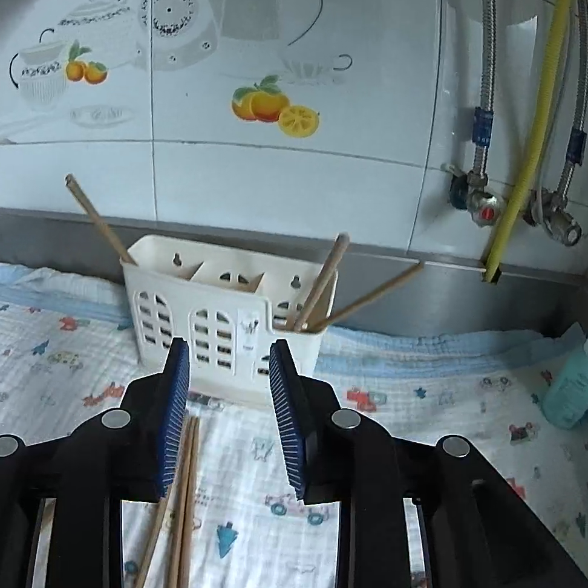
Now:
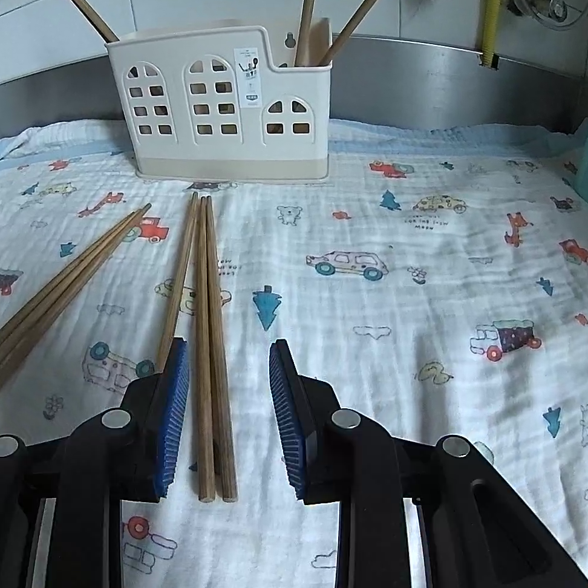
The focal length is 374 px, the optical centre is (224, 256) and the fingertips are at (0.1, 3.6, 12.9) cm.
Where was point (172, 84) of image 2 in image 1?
[179, 319]
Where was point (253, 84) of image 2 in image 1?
[251, 339]
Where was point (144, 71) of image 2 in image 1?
[154, 298]
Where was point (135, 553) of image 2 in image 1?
out of view
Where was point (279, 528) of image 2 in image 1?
out of view
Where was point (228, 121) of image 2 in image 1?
[224, 358]
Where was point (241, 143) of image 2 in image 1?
[233, 375]
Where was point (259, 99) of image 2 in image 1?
[254, 350]
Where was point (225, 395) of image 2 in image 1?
out of view
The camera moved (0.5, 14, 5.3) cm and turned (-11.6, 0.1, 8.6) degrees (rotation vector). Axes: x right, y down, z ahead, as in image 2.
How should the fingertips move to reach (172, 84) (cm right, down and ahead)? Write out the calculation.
Match in image 1: (179, 319)
Lens distortion: too large to triangulate
Depth by eye ~ 29.1 cm
Right of the camera ~ -4.4 cm
Down from the camera ~ -14.7 cm
Offset = (right, down, depth) - fingertips = (-4.4, -14.7, 29.1) - (0.1, 3.6, 12.9) = (-4.5, -18.3, 16.2) cm
Is that point where the fingertips would close? no
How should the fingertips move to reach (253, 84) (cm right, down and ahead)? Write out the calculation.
Match in image 1: (251, 339)
Lens distortion: too large to triangulate
Depth by eye ~ 27.6 cm
Right of the camera ~ 2.3 cm
Down from the camera ~ -13.8 cm
Offset = (right, down, depth) - fingertips = (2.3, -13.8, 27.6) - (0.1, 3.6, 12.9) = (2.2, -17.4, 14.7) cm
Is that point where the fingertips would close? no
